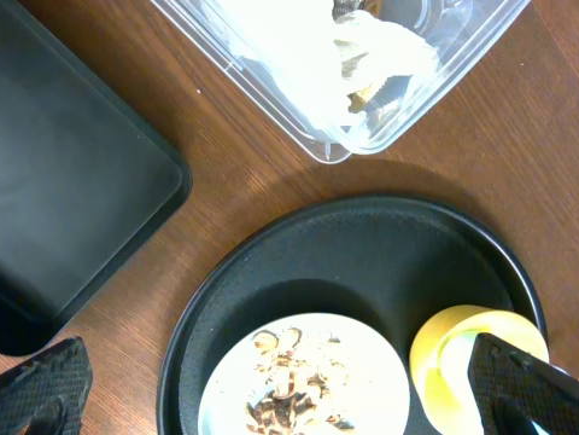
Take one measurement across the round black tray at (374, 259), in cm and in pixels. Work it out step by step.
Real size ≈ 30.6 cm
Edge pixels: (169, 344), (507, 248)
Size in the image = √((507 - 169)² + (344 - 248)²) = 351 px
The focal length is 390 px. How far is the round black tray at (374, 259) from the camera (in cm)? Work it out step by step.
Distance = focal length × real size / size in the image = 390 × 30.6 / 351 = 34.0 cm
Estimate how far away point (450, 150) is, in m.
0.350
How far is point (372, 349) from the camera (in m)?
0.349
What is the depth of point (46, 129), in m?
0.287
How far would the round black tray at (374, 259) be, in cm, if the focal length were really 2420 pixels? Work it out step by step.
Distance = focal length × real size / size in the image = 2420 × 30.6 / 351 = 211.0 cm
